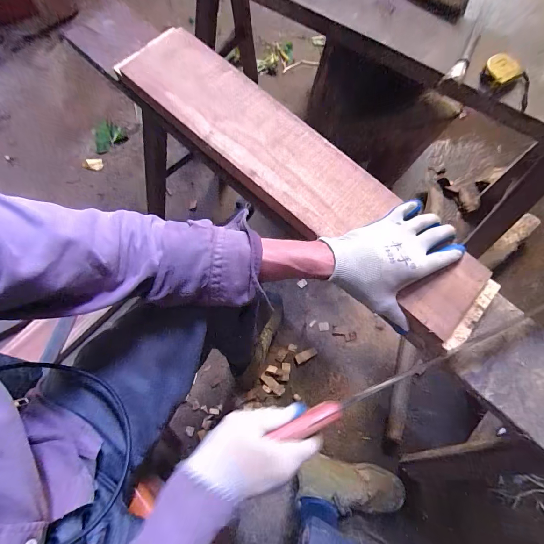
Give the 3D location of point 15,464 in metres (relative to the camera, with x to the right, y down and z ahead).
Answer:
(-0.205, 0.154, 0.241)

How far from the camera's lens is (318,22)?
626 mm

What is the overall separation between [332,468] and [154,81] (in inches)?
34.12

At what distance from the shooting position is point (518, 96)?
1.746 ft

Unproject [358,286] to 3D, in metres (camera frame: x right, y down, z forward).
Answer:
(0.101, 0.017, 0.351)

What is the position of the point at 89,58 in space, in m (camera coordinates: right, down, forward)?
(-0.341, -0.398, 0.562)

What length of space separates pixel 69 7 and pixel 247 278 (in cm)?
143.3

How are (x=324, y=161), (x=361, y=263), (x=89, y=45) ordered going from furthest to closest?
(x=89, y=45), (x=324, y=161), (x=361, y=263)

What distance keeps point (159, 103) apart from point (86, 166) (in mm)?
734

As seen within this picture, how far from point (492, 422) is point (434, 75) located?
0.660 metres

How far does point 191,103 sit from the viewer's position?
0.472 m

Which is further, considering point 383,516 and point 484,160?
point 484,160

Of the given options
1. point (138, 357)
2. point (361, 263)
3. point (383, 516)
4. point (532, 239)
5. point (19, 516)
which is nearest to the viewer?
point (19, 516)

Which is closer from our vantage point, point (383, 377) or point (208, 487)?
point (208, 487)

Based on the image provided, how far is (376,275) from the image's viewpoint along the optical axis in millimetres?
349

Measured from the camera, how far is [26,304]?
0.281 m

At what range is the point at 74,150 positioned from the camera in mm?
1053

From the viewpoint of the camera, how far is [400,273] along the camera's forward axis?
0.353 m

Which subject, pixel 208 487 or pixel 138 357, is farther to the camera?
pixel 138 357

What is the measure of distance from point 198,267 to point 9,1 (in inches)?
61.30

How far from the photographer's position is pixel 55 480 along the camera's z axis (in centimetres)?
33.1

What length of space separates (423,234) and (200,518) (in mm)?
383

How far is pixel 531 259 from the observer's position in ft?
3.230
